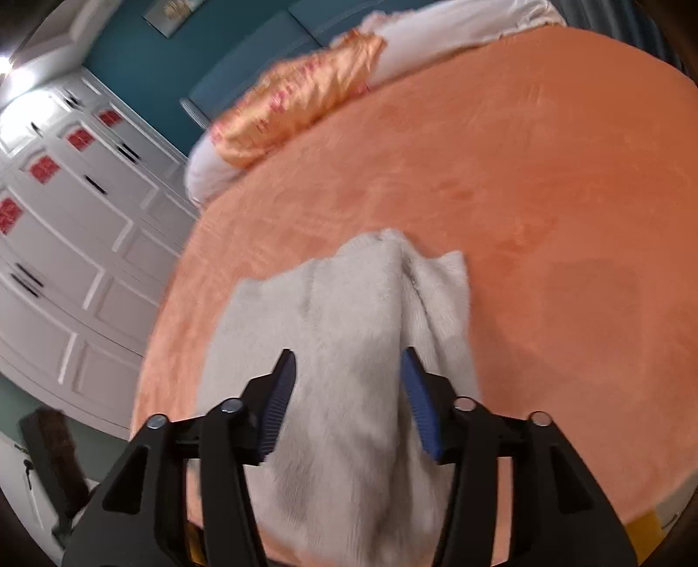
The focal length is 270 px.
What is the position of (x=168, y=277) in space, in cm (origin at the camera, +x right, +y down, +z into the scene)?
(-110.7, -5.1, 138.9)

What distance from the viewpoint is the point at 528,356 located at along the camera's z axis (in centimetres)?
14.6

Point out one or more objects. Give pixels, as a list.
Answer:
- garment (340, 332)

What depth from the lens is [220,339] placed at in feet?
0.84

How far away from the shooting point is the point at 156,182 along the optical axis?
1489mm

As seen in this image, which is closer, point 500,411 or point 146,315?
point 500,411

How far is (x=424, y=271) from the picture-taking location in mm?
186

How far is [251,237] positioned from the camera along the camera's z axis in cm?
53.6

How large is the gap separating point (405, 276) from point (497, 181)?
163 mm

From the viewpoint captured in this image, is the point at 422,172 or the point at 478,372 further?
the point at 422,172

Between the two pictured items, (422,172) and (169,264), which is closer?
(422,172)

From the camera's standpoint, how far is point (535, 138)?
230mm

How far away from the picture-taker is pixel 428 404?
0.261 ft

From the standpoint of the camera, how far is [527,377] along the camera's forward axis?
140 mm

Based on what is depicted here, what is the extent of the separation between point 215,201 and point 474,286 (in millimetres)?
1128

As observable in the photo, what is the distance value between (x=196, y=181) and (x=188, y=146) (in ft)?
3.89

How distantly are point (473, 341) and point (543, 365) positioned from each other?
0.185 feet

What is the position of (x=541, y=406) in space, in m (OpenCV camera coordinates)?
(0.121, 0.075, 0.124)
